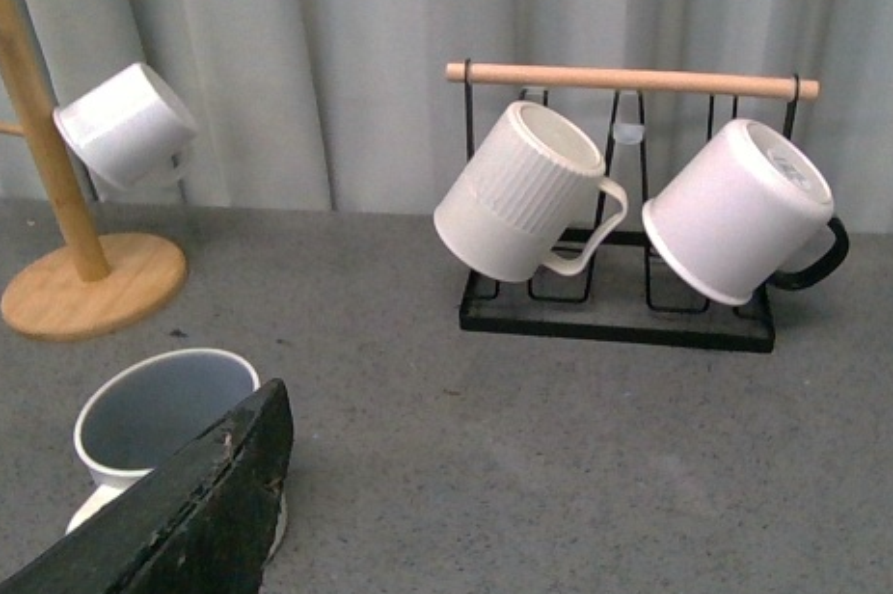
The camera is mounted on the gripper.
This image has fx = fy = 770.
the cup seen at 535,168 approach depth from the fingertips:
349 millimeters.
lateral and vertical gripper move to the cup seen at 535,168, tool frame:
Left by 6 millimeters and down by 135 millimeters.
